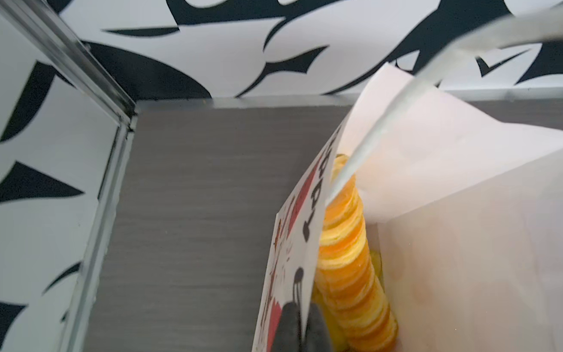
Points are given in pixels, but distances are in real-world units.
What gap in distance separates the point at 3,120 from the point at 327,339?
0.43 metres

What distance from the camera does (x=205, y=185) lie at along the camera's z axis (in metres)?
0.42

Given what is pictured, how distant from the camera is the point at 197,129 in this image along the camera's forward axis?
1.498 ft

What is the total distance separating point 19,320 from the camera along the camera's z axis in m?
0.37

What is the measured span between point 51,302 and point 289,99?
0.43 m

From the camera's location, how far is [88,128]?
1.522 ft

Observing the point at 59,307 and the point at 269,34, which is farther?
the point at 59,307

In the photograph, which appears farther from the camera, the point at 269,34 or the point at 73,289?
the point at 73,289

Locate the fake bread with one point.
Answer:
(349, 268)

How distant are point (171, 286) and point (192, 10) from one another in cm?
32.4

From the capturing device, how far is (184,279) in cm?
38.1

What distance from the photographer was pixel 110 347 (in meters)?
0.36

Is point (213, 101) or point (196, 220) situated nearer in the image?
point (196, 220)

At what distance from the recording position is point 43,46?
0.38 m

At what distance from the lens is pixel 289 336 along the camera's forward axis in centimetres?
8.0

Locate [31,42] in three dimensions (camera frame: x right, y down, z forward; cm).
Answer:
(-30.8, -15.5, 36.6)

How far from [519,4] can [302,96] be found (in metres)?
0.31

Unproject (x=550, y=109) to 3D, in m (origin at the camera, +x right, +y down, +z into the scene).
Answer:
(0.414, -0.096, 0.410)
